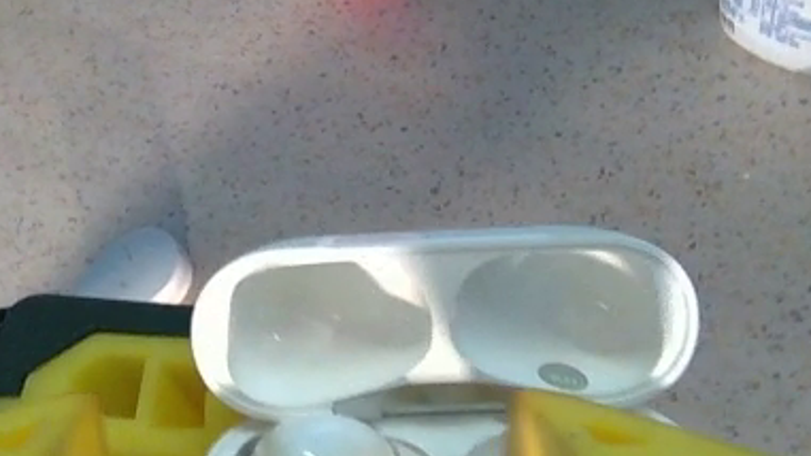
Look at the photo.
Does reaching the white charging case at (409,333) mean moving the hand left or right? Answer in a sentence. Relative to the end effector, the white charging case at (409,333) falls on the right.
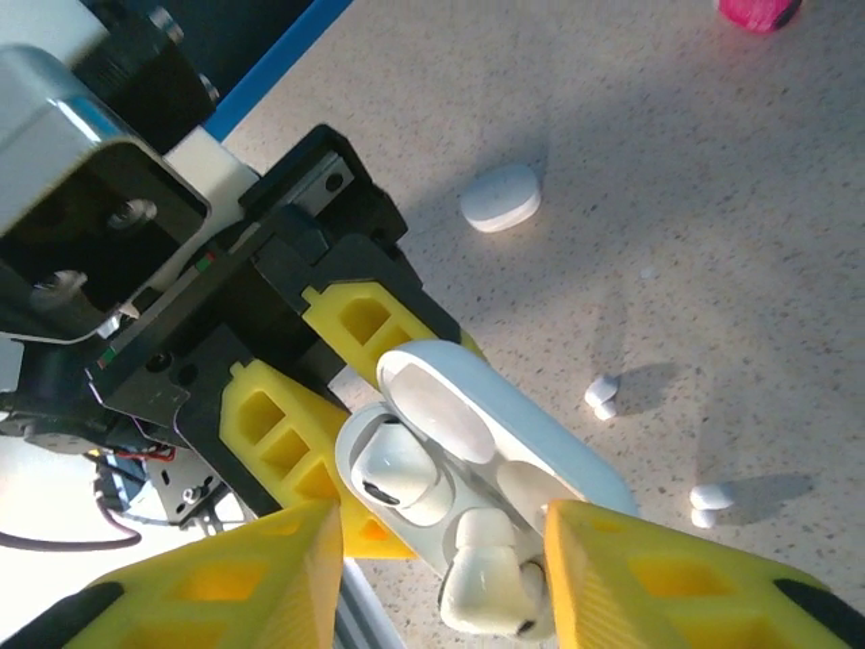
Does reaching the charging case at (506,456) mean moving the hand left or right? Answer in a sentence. Relative to the end effector, the charging case at (506,456) falls on the right.
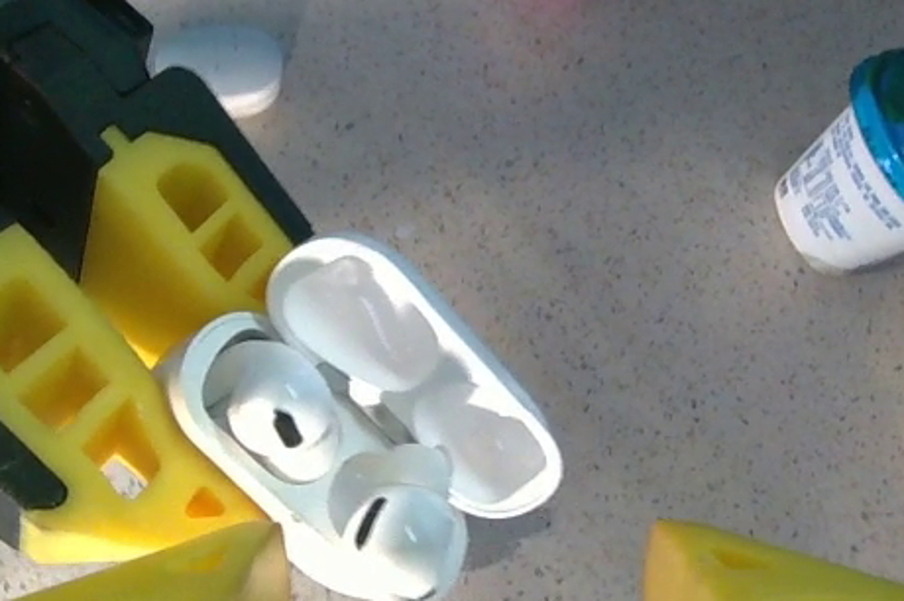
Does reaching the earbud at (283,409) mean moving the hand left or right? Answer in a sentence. Relative to the end effector, the earbud at (283,409) falls on the left.
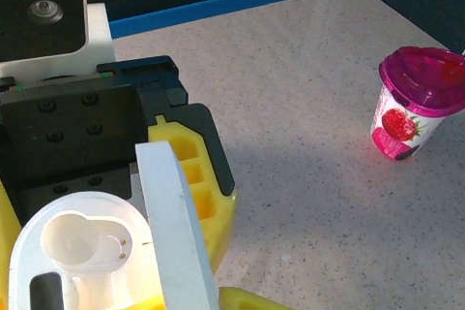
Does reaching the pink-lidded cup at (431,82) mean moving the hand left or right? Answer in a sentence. Relative to the end effector, the pink-lidded cup at (431,82) falls on the right.
